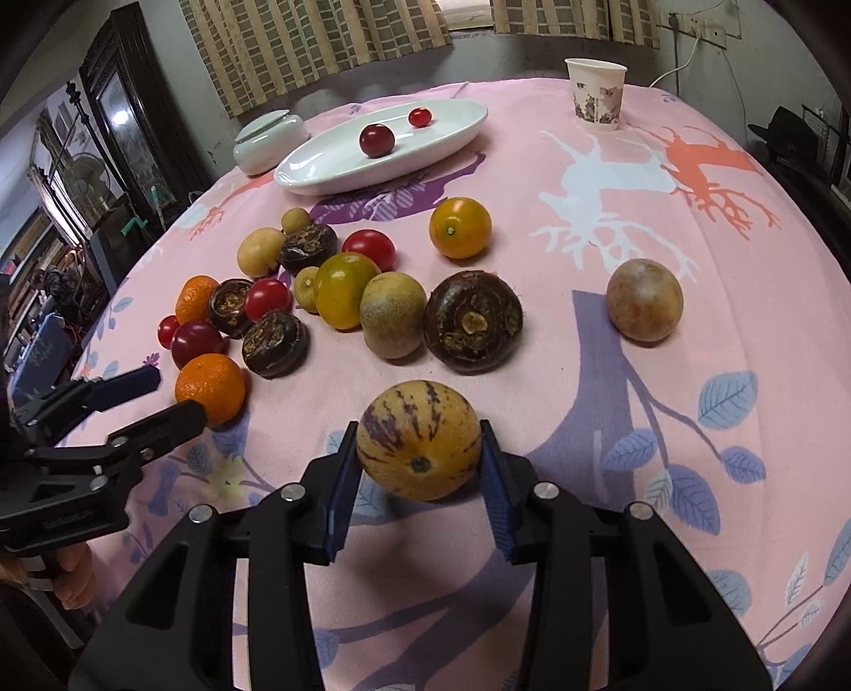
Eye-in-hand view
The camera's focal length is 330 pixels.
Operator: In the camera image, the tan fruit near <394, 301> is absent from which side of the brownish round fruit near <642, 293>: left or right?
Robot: Right
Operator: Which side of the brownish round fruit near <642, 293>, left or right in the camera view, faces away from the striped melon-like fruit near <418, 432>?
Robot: Right
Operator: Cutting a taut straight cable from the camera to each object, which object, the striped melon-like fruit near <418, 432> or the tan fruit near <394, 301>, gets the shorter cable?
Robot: The striped melon-like fruit
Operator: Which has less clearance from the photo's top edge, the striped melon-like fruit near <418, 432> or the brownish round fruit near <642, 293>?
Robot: The brownish round fruit
